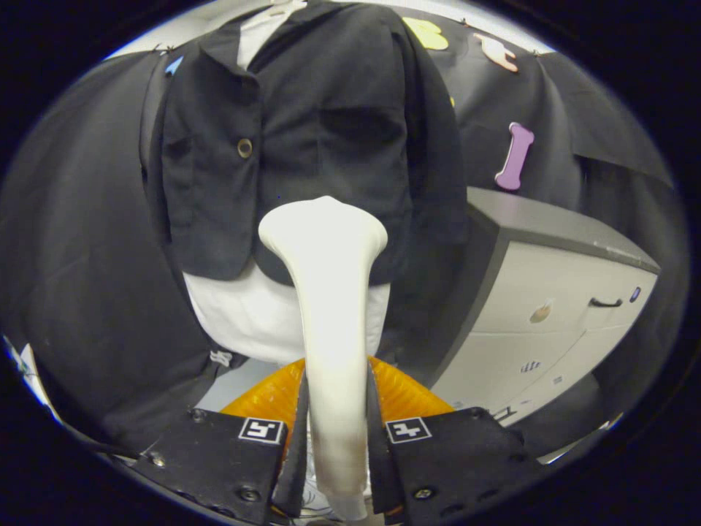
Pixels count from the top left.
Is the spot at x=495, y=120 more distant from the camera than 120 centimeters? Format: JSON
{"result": false}

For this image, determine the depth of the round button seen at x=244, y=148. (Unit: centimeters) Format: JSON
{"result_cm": 24.6}

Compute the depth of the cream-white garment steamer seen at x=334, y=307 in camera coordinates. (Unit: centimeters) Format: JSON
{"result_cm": 13.1}

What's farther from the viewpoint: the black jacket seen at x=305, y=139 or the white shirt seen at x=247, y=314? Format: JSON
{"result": "white shirt"}

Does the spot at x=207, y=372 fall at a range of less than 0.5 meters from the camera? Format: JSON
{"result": false}

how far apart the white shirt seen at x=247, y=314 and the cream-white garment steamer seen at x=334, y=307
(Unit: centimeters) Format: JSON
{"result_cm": 27.4}

